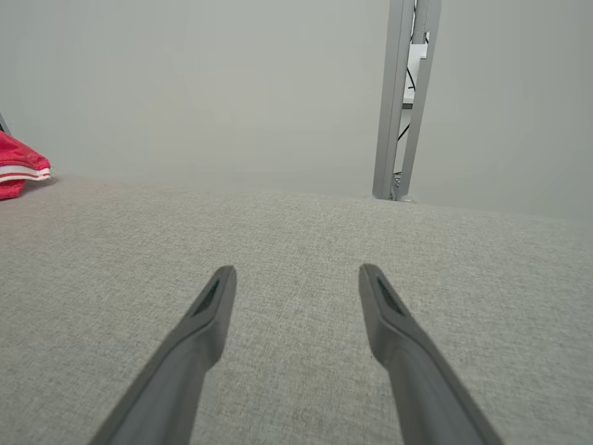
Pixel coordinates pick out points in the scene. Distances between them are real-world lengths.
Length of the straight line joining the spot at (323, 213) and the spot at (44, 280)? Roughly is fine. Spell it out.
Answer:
two hundred seven millimetres
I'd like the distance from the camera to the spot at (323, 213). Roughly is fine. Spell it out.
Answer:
two hundred seventy-one millimetres
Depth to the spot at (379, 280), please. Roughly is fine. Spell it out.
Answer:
ninety-two millimetres
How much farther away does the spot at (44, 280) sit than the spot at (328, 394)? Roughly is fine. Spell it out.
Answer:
sixty-eight millimetres
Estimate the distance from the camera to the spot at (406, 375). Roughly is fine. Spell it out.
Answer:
sixty-five millimetres
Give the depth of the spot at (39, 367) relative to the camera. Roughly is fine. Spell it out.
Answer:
one hundred twenty-eight millimetres
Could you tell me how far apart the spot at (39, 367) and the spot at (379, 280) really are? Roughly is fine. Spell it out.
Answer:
one hundred fifty-four millimetres
